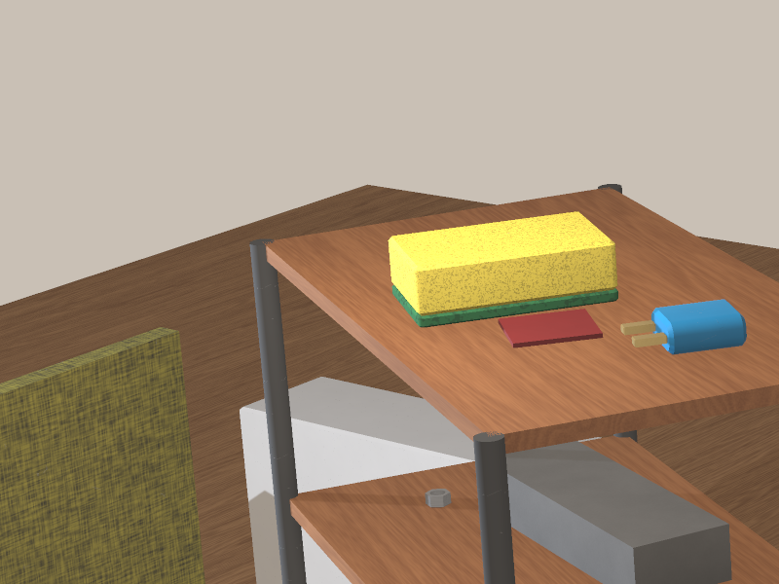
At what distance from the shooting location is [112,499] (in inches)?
86.41

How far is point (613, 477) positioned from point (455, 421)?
0.268 m

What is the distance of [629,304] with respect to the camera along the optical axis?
1568 mm

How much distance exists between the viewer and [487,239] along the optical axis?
158.7 cm

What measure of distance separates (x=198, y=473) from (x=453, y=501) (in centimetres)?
418.1

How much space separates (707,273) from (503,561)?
27.9 centimetres

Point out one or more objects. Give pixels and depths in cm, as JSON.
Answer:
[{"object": "sponge", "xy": [502, 269], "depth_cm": 155.6}, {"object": "block", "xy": [613, 519], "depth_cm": 161.8}]

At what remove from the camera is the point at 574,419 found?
1.399 metres

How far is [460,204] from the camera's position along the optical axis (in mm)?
7740

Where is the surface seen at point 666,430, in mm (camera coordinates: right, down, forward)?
(539, 270, 5931)

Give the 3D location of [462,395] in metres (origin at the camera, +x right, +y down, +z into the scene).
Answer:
(0.034, 0.049, 1.445)

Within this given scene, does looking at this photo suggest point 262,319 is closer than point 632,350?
No

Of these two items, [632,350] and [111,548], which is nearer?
[632,350]

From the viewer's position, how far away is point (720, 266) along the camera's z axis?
5.322 ft

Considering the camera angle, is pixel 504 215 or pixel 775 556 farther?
pixel 504 215

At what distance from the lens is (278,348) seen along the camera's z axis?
69.18 inches

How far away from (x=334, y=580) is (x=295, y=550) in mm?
2287

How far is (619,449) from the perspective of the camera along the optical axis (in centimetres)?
182.0
